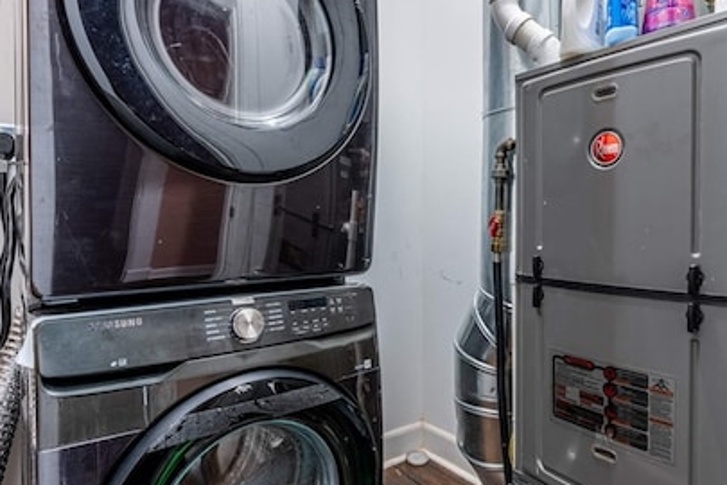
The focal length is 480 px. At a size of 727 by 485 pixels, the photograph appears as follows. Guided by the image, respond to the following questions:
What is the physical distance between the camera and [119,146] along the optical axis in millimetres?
885

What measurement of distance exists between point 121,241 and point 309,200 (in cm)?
37

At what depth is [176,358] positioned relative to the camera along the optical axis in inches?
35.5

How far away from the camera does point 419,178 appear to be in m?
2.08

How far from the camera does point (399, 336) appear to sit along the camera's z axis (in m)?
2.07

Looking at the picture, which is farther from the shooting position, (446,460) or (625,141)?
(446,460)

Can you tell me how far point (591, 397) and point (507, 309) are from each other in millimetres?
384

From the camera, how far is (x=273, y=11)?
1.07m

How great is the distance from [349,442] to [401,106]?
141cm

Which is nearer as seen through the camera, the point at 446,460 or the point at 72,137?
the point at 72,137

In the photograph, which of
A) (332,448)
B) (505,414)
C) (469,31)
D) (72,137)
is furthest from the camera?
(469,31)

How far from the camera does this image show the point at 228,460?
3.57 ft

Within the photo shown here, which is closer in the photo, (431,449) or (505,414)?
(505,414)

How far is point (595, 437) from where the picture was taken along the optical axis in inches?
37.7

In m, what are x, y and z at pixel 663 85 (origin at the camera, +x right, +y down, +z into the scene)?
(0.55, -0.29, 0.81)

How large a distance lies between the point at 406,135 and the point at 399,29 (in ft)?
1.46

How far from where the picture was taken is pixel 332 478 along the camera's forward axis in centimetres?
107

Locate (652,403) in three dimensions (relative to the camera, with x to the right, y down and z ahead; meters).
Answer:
(0.55, 0.30, 0.86)

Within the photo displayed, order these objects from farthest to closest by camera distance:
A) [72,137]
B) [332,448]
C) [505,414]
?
1. [505,414]
2. [332,448]
3. [72,137]

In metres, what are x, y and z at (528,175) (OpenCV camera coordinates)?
(0.39, -0.16, 1.08)

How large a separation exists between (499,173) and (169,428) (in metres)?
1.01

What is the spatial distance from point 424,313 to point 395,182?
591mm

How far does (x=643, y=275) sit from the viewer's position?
0.86m
